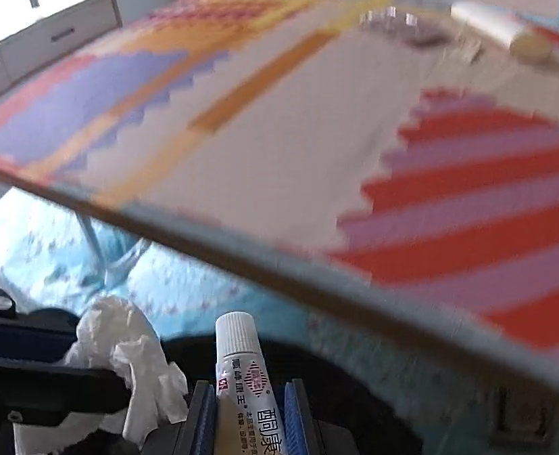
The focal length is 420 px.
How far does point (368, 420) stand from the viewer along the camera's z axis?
215 mm

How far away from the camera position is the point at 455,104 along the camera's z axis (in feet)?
0.816

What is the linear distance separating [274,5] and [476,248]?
0.422 meters

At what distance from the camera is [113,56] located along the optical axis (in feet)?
1.334

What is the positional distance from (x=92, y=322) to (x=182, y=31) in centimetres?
40.4

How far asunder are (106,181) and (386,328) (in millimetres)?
170

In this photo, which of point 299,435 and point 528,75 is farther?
point 528,75

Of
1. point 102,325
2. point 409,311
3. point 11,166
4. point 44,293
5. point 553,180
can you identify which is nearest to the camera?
point 102,325

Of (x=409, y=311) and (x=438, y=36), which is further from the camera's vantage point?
(x=438, y=36)

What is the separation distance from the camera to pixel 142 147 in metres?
0.244

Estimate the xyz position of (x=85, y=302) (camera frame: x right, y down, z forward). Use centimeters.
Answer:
(-26.7, 9.7, 52.1)

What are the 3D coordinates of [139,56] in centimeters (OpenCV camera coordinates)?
(-13.9, -18.0, 38.6)

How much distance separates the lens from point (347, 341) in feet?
1.366

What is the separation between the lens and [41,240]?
2.069 feet

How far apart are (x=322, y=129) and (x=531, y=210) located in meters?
0.122

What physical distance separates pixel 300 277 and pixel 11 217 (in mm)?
763

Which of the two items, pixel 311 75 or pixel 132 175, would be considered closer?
pixel 132 175

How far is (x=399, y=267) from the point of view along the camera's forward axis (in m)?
0.156

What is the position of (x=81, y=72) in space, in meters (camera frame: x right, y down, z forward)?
(-0.206, -0.173, 0.388)

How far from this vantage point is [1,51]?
1160mm

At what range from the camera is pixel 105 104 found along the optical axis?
30.9cm

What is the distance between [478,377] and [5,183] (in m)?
0.330

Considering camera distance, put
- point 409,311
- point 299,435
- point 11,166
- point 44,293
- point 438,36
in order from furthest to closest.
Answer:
1. point 44,293
2. point 438,36
3. point 11,166
4. point 409,311
5. point 299,435
